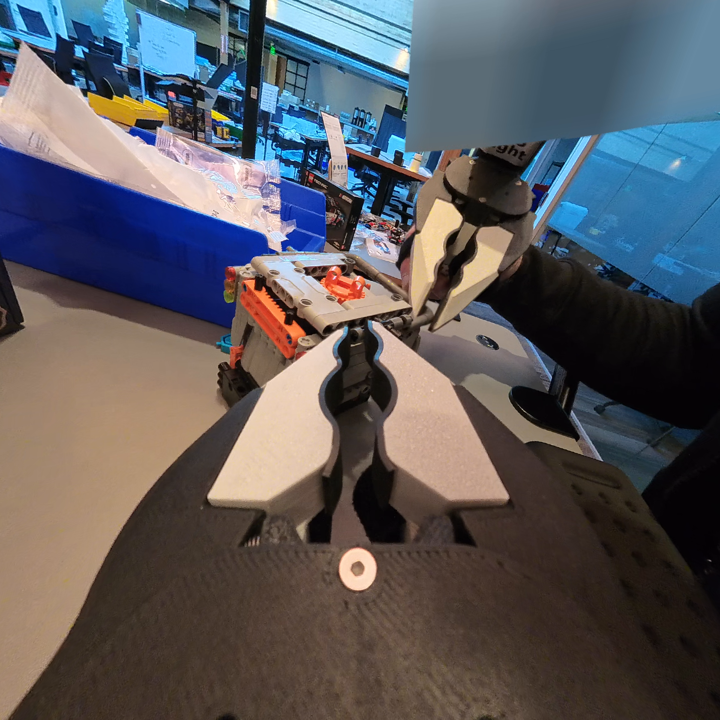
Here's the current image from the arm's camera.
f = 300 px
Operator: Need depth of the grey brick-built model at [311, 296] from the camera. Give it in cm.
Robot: The camera is 15.9 centimetres from the grey brick-built model at [311, 296].
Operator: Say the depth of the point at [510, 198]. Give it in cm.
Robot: The depth is 23.3 centimetres.
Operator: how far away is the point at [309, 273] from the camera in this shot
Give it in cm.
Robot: Roughly 18.7 centimetres.
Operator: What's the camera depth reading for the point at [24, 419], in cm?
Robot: Maybe 17.3 centimetres.
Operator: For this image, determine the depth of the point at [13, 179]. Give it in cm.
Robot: It's 21.8 centimetres away.
